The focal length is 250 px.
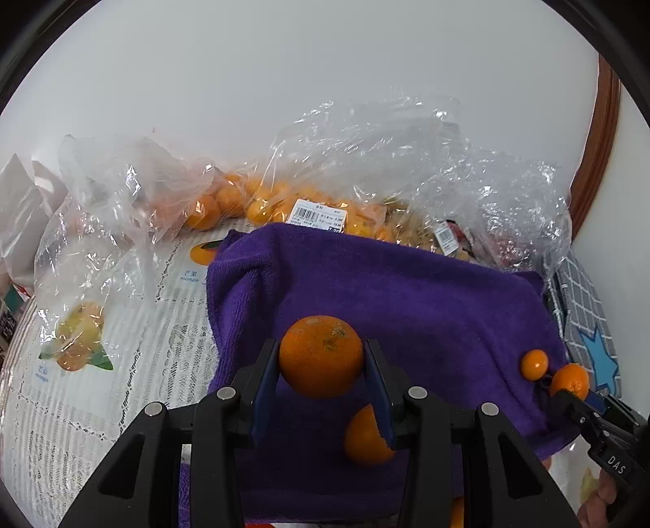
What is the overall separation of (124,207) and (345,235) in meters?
0.21

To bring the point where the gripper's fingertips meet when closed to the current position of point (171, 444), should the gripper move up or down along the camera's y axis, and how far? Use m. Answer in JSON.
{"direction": "down", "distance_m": 0.018}

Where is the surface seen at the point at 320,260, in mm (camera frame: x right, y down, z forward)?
(-1, -19, 220)

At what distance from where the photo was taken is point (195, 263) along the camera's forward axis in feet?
0.69

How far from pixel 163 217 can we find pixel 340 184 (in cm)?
19.5

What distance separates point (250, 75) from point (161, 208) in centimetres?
20.1

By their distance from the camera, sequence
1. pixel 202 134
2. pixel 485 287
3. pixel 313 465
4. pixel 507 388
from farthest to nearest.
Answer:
pixel 202 134 → pixel 485 287 → pixel 507 388 → pixel 313 465

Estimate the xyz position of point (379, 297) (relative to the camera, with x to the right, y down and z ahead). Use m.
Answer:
(0.052, 0.014, 0.219)

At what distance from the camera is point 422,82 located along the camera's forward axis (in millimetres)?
241

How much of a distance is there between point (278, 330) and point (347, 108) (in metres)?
0.25

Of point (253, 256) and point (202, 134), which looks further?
point (202, 134)

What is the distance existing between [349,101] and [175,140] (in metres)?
0.23

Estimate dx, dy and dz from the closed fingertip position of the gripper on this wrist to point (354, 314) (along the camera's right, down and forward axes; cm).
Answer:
(2.7, -0.8, 6.9)

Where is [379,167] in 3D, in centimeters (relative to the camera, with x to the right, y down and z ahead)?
(7.3, -14.2, 28.3)

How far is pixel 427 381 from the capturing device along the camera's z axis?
165 mm

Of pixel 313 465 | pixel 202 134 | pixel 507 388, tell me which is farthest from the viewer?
pixel 202 134

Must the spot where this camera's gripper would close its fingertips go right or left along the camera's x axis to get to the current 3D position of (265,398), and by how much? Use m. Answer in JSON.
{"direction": "left", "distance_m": 0.020}

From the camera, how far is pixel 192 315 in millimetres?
173

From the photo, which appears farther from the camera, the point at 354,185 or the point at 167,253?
the point at 354,185

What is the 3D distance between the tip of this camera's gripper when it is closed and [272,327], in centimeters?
5.6

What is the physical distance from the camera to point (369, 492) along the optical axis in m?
0.10

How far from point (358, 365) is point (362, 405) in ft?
0.19

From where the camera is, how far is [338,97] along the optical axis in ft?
0.84

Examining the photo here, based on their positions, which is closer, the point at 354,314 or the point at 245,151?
the point at 354,314

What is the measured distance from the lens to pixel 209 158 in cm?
28.3

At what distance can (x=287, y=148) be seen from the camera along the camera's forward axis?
10.15 inches

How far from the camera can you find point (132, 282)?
0.571 ft
